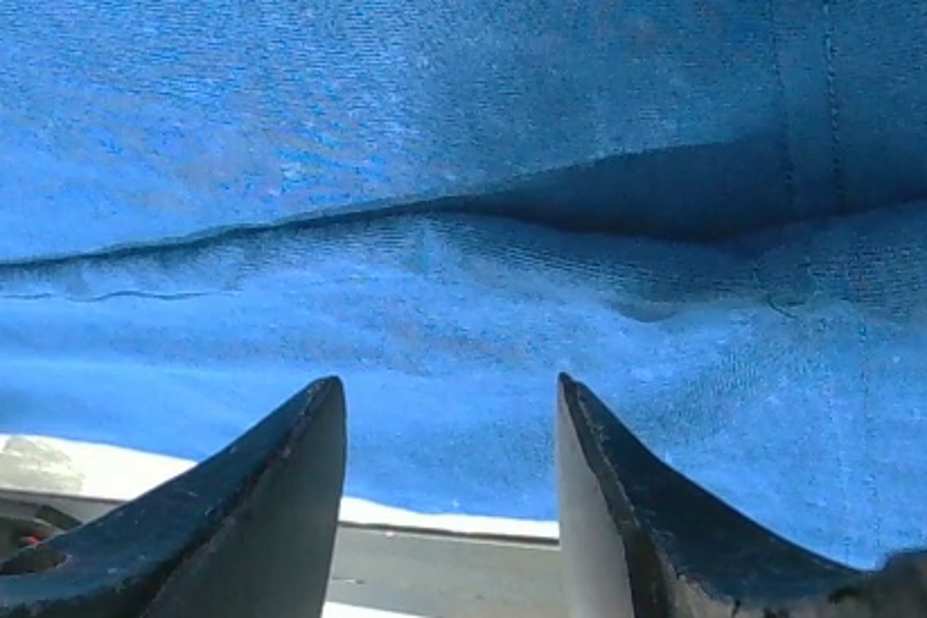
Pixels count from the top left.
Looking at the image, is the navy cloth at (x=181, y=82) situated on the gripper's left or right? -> My answer: left.
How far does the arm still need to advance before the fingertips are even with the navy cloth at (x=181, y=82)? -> Close to 4.2cm.
